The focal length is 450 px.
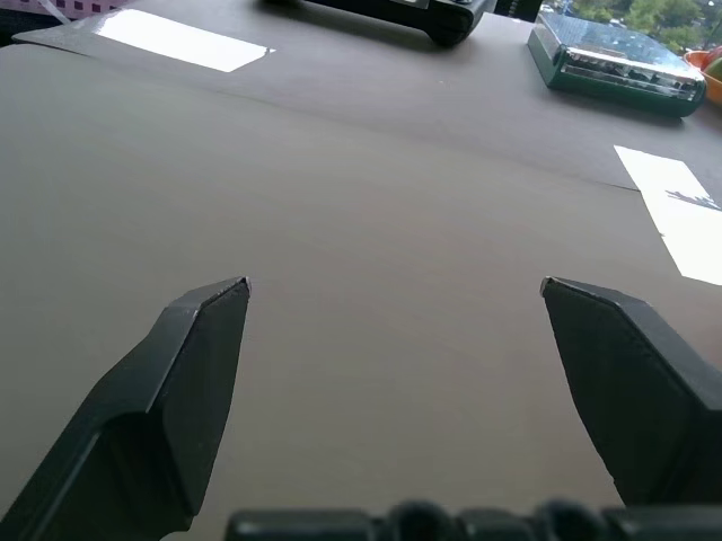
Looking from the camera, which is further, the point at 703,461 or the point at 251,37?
the point at 251,37

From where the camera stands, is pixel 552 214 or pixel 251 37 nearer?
pixel 552 214

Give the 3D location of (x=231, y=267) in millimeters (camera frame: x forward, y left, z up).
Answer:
(179, 52, 2)

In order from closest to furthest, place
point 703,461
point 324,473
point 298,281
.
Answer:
point 703,461 → point 324,473 → point 298,281

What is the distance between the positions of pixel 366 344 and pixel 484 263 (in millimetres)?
82

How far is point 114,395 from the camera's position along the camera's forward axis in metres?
0.061

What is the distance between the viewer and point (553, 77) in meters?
0.425

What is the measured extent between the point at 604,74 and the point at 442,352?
38.9 centimetres

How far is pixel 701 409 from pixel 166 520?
0.260 ft

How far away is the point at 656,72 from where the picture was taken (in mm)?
412

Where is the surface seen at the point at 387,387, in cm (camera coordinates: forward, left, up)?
(14.7, -0.9, -3.8)

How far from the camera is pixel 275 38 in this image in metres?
0.399

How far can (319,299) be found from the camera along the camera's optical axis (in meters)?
0.175

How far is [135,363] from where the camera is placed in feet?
0.215

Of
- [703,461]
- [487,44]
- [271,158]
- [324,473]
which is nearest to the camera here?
[703,461]

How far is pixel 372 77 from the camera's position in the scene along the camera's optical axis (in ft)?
1.221

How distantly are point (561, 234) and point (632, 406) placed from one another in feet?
0.621

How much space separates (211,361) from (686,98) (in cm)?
51.4

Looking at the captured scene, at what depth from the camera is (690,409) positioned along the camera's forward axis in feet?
0.199

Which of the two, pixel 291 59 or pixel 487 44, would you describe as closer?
pixel 291 59

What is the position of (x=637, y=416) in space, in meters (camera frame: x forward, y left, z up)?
(0.070, -0.044, -0.023)

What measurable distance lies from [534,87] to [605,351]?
43.4 cm

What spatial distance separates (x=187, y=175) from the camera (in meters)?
0.221
